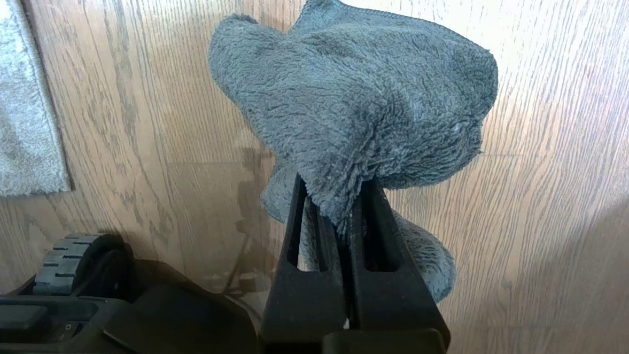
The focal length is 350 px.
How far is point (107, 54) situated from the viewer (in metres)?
0.443

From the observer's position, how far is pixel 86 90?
460 mm

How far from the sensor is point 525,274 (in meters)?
0.525

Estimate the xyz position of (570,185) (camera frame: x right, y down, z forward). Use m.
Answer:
(0.346, 0.012, 0.468)

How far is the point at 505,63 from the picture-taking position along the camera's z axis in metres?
0.413

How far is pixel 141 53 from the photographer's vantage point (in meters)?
0.441

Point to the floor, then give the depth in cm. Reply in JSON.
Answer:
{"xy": [551, 170], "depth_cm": 46.0}

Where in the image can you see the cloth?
(358,95)

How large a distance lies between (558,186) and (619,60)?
0.164 metres

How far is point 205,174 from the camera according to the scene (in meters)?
0.498

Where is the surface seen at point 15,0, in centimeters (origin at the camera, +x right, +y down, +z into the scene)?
(-36.9, -21.7, 41.6)

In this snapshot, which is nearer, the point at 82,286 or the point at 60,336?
the point at 60,336

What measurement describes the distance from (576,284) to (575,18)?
385 mm

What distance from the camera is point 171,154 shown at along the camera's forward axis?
19.30 inches

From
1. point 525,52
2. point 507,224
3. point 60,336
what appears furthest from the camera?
point 507,224

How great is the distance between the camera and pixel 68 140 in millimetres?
487

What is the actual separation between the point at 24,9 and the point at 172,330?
0.441m

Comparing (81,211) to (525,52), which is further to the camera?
(81,211)

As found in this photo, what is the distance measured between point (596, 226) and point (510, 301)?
0.164m
